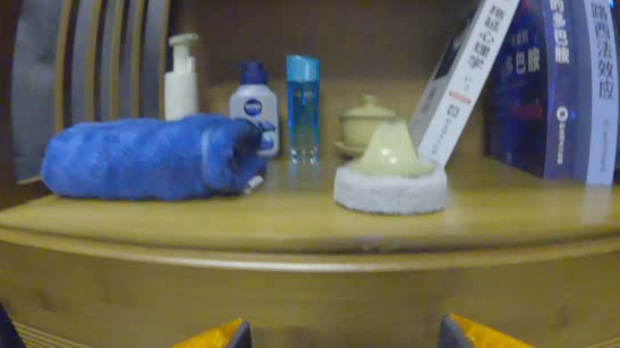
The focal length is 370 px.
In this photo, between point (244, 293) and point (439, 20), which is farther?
point (439, 20)

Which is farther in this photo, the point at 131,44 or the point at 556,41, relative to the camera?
the point at 131,44

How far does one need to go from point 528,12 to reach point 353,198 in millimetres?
299

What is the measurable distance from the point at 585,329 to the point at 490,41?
31.1 centimetres

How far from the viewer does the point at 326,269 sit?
16.6 cm

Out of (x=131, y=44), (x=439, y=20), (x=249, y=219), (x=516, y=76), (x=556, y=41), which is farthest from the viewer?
(x=439, y=20)

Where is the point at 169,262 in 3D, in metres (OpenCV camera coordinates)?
(-0.072, 0.050, 0.172)

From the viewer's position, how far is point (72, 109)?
29.7cm

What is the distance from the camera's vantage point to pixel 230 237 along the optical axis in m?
0.18

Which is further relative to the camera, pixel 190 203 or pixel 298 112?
pixel 298 112

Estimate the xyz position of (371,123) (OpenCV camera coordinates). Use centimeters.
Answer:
(6.8, -6.5, 40.6)

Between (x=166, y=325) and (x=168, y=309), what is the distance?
0.045 ft

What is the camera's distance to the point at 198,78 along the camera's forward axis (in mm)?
509

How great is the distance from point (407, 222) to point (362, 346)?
0.08 m

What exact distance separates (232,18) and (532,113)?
42.4 centimetres

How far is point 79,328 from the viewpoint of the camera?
0.19 m

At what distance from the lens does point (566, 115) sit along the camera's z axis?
284 mm

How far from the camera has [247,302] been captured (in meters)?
0.17

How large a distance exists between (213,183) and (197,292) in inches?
3.65

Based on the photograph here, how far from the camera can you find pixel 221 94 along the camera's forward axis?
51.1 cm

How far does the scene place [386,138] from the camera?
0.23 meters

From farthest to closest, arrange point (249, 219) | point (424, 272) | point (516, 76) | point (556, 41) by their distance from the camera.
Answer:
1. point (516, 76)
2. point (556, 41)
3. point (249, 219)
4. point (424, 272)

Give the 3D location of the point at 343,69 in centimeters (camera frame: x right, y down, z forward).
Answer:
(4.4, -16.8, 49.9)
